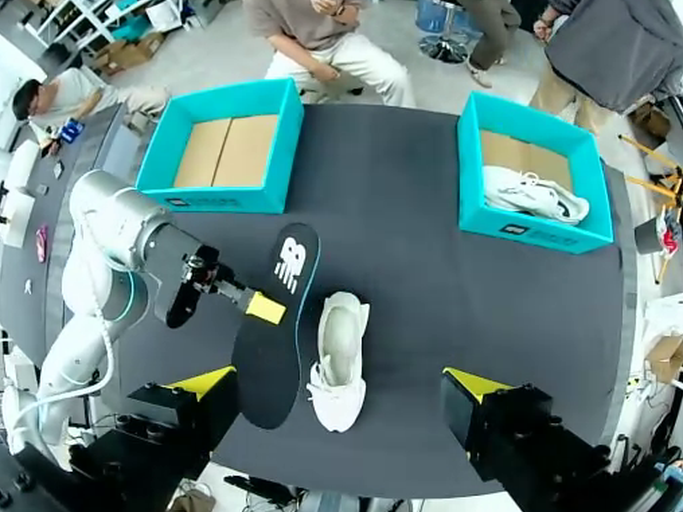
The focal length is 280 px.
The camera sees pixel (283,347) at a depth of 309 millimeters.
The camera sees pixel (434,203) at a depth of 608 millimeters.
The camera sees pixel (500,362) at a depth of 528 millimeters.
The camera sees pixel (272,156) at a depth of 518 millimeters.
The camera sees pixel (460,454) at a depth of 493 millimeters.
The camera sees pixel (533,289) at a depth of 549 millimeters.
